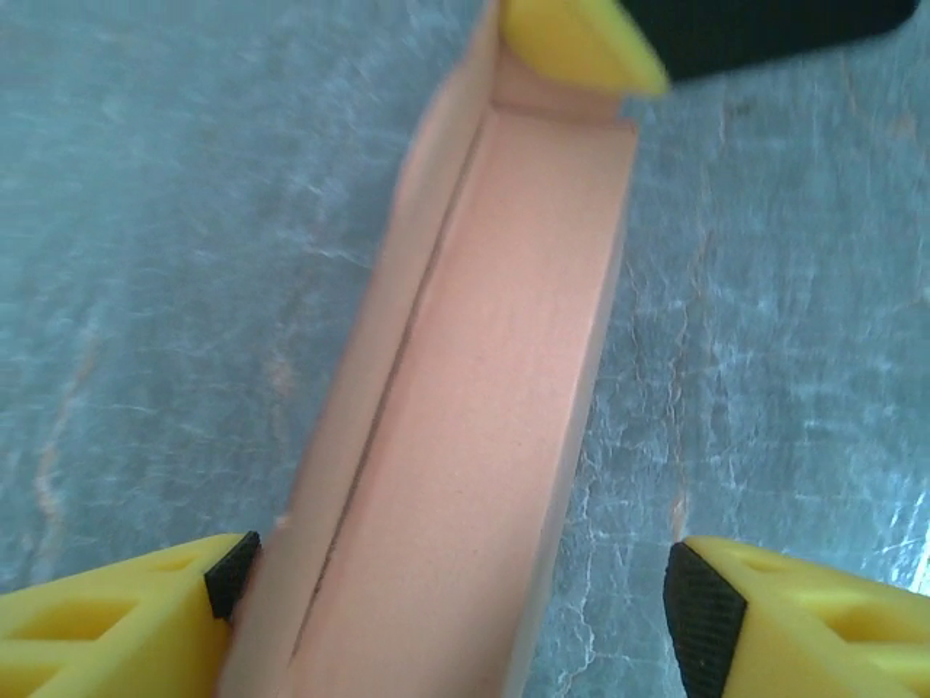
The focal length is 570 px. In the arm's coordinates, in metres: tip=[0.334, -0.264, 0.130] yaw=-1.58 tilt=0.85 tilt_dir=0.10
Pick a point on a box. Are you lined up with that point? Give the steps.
Box: at (480, 394)
Going straight down, the gripper lands at: (473, 564)
Error right in the picture: about 0.002 m
Error up in the picture: about 0.033 m
Picture right, in the arm's axes = (cos(yaw), sin(yaw)) = (cos(-1.58), sin(-1.58)) = (-0.009, -1.000)
Picture up, in the arm's axes = (-sin(yaw), cos(yaw)) = (1.000, -0.009)
Move = error right * picture right + error up * picture up = 0.002 * (-0.009, -1.000) + 0.033 * (1.000, -0.009) = (0.033, -0.002) m
Target = tip + move = (0.334, -0.264) + (0.033, -0.002) = (0.367, -0.266) m
Length of the move = sqrt(0.033^2 + (-0.002)^2) = 0.033 m
Lined up (within 0.02 m)? 0.033 >= 0.02, so no
